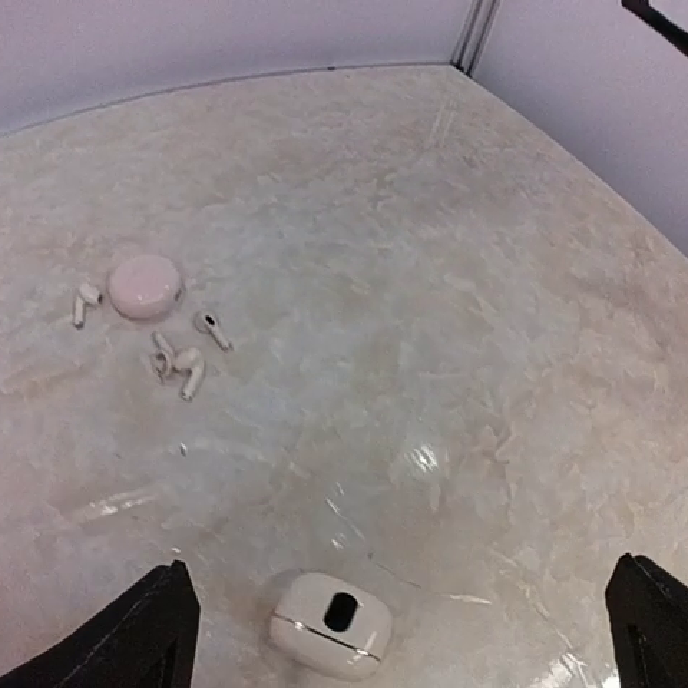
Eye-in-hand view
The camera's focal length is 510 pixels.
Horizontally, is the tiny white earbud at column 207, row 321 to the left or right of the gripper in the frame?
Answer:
Left.
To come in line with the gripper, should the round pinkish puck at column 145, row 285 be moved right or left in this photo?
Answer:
Right.
